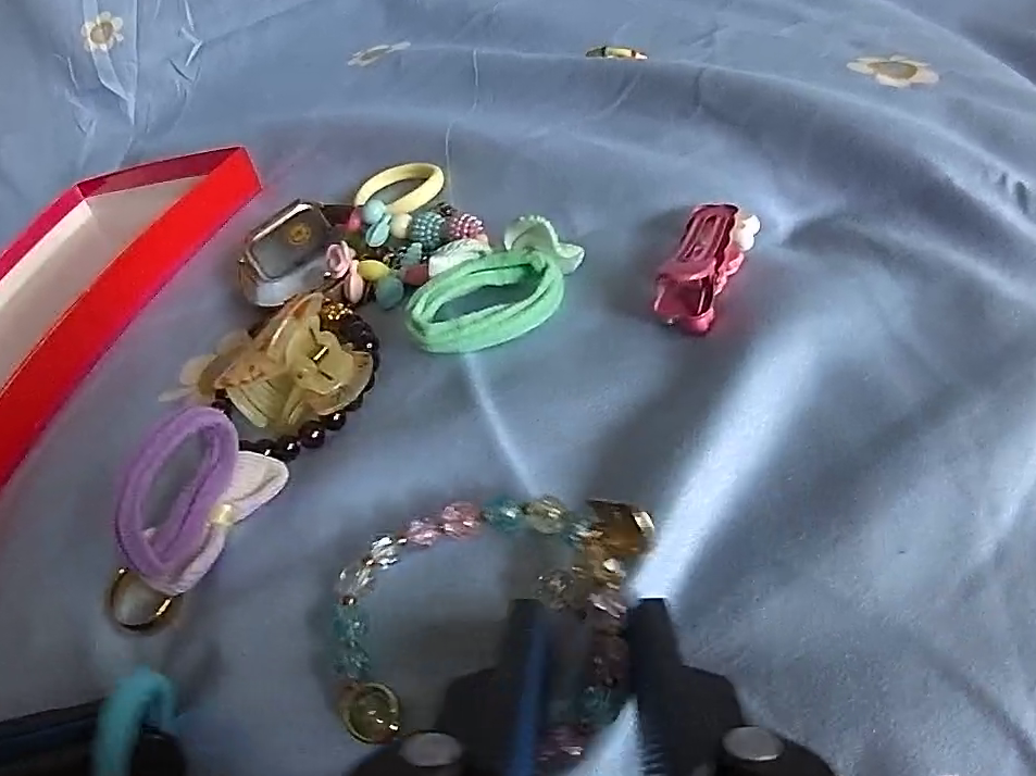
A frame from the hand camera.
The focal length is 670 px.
Input: which one closer to camera, the dark pink hair clip seen at (x=715, y=239) or the shallow red box seen at (x=165, y=214)?
Output: The dark pink hair clip.
Input: The length of the green scrunchie seen at (x=486, y=327) is what? A rough figure will do.
Output: 2 in.
Input: Depth to the green scrunchie seen at (x=486, y=327), please. A rough figure will do.
Output: 7 in.
